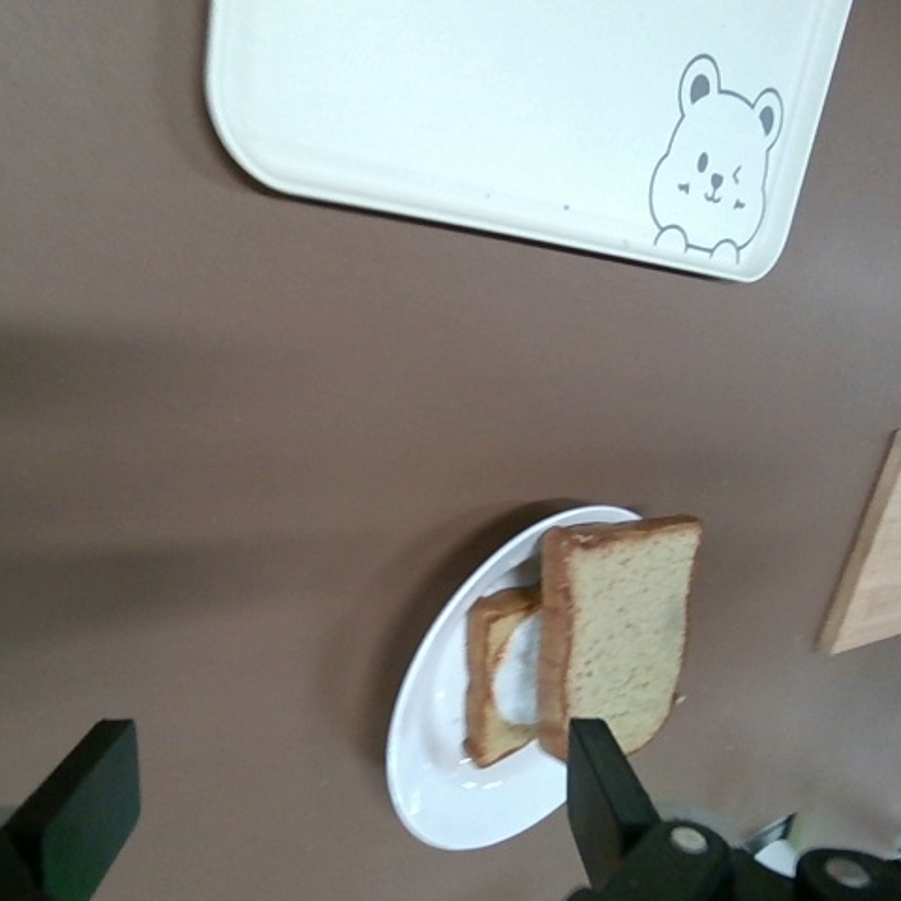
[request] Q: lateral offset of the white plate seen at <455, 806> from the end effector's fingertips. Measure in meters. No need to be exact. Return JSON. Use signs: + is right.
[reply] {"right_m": 0.04}
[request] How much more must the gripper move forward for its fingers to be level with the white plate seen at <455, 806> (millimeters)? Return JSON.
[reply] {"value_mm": 250}
